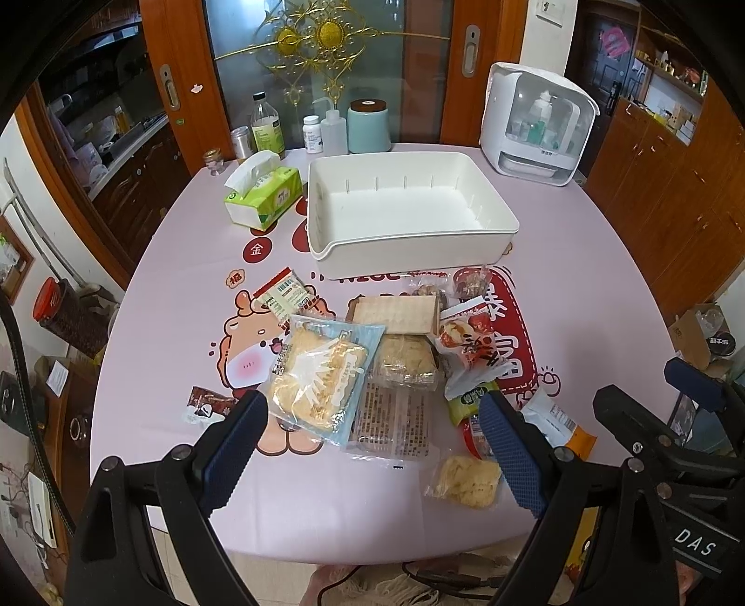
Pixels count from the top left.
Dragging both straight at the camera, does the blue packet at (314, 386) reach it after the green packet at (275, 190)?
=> No
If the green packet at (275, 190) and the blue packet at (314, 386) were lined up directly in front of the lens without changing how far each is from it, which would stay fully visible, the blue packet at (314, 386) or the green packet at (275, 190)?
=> The blue packet
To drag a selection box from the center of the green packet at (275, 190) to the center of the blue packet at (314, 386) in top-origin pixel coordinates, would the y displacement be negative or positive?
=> Positive
